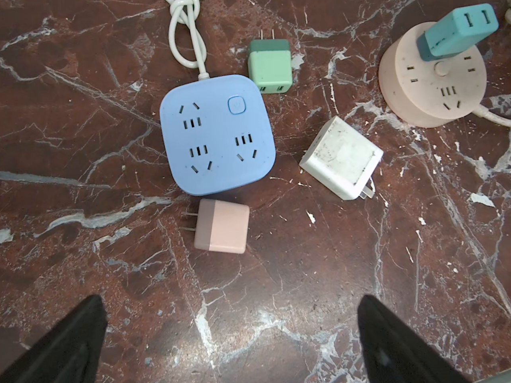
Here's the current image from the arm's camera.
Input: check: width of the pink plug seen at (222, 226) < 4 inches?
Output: Yes.
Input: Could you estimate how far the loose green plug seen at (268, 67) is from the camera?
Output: 10.5 inches.
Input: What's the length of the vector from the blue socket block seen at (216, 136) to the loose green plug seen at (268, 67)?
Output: 3.3 inches.
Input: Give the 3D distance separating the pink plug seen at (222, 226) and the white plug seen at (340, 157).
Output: 4.9 inches.
